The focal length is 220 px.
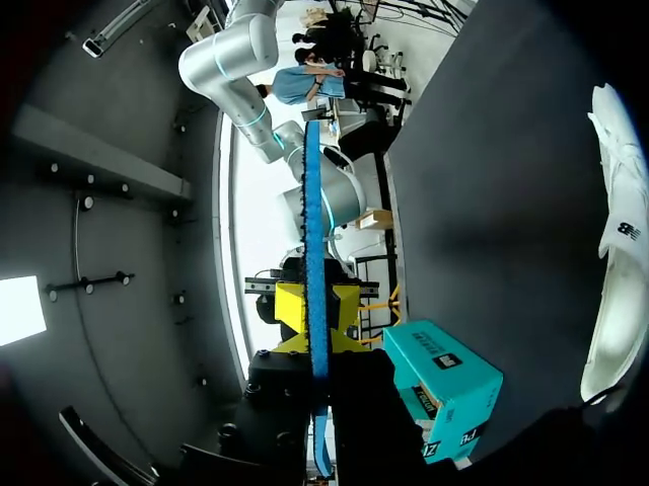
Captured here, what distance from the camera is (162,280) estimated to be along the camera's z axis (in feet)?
7.54

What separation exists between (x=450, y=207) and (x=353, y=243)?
8.949 ft

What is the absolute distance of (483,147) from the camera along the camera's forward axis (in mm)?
288

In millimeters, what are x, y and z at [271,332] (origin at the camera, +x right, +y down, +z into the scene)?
(-828, 1364, 3200)

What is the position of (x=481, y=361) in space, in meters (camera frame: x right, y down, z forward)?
(0.334, 0.241, 0.311)

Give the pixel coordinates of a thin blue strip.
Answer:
[311,203]

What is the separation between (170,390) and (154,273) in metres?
1.60

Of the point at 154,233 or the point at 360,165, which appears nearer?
the point at 154,233

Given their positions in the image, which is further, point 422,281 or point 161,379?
point 161,379

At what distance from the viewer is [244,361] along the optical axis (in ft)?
9.58

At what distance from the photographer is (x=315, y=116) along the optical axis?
2869 mm

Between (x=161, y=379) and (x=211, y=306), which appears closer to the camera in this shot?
(x=161, y=379)

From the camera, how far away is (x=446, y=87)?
1.073 ft

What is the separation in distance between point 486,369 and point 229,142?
3757 millimetres

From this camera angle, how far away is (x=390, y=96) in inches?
78.58

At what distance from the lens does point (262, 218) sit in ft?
10.32

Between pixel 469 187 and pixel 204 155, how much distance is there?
11.672 feet

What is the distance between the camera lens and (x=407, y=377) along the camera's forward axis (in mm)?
632
